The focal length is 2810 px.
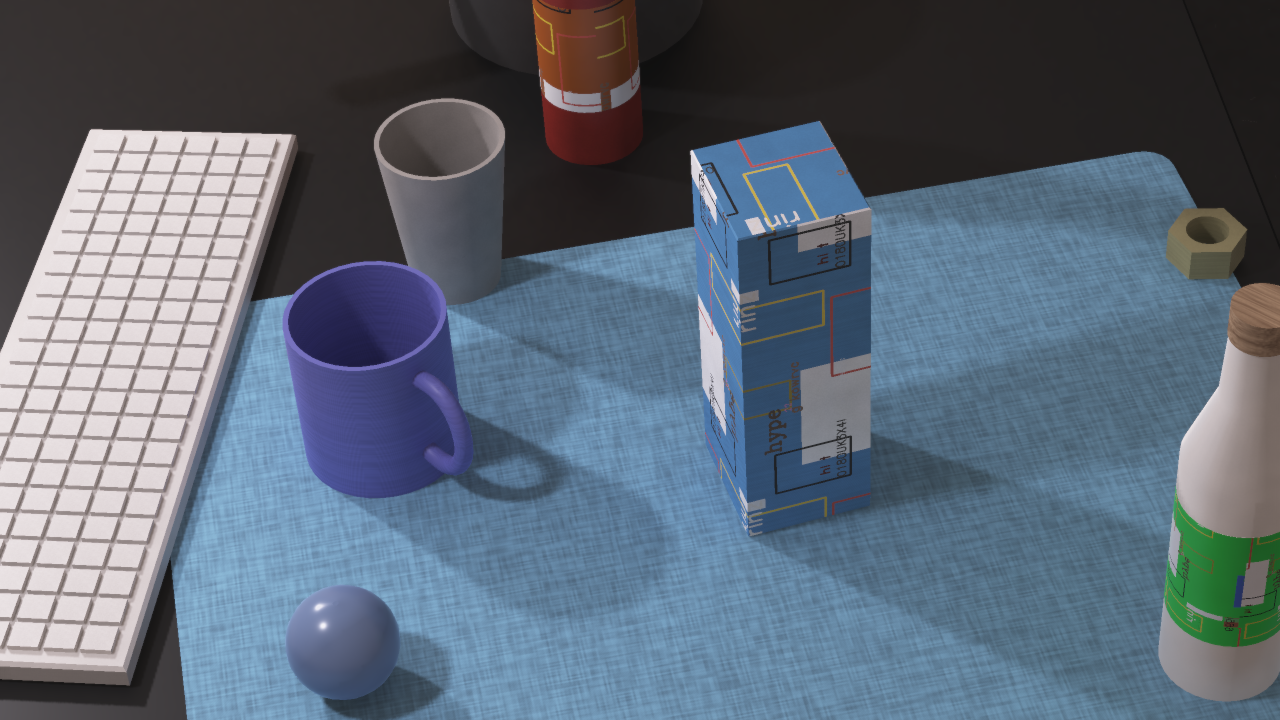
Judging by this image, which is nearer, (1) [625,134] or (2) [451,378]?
(2) [451,378]

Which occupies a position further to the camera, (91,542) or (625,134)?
(625,134)

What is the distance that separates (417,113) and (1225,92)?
1.548 m

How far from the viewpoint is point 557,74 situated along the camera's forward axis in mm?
1666

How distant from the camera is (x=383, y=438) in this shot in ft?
4.832

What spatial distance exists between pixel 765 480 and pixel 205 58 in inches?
22.14

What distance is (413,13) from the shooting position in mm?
1831

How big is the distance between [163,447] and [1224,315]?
591mm

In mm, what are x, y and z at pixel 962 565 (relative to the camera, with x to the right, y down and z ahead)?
(166, 106, 1444)

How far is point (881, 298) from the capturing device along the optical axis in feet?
5.246

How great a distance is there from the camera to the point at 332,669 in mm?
1363

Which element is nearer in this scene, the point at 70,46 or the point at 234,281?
the point at 234,281

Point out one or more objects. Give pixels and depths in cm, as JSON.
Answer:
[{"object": "bottle", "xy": [1229, 520], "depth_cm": 128.6}, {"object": "ball", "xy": [342, 642], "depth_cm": 136.1}]

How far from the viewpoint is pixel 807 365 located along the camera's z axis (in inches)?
55.00

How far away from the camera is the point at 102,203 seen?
168.0 cm

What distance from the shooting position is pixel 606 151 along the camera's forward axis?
5.576 feet

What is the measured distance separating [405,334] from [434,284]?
5.5 cm

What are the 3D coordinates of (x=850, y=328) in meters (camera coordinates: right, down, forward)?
(0.104, -0.016, 1.389)
